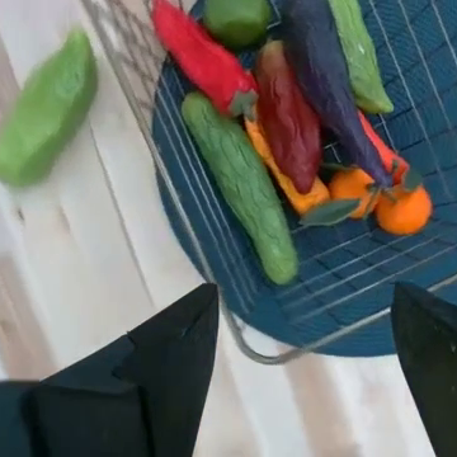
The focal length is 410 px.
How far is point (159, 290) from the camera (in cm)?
35.6
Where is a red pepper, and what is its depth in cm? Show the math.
Pixel: (199, 57)
Edges: (180, 69), (212, 39)
Size in pixels = √((212 − 180)² + (69 − 39)²) = 44 px
True size ≈ 3.3 cm
Distance from the camera = focal length × true size ÷ size in pixels = 410 × 3.3 ÷ 44 = 30.8 cm
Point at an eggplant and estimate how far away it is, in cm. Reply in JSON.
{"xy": [325, 76], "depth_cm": 29.5}
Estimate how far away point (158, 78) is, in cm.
34.7
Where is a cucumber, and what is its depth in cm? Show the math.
Pixel: (238, 183)
Edges: (193, 91), (295, 274)
Size in pixels = √((295 − 193)² + (274 − 91)²) = 210 px
True size ≈ 16.5 cm
Distance from the camera = focal length × true size ÷ size in pixels = 410 × 16.5 ÷ 210 = 32.2 cm
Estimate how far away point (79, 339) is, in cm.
34.9
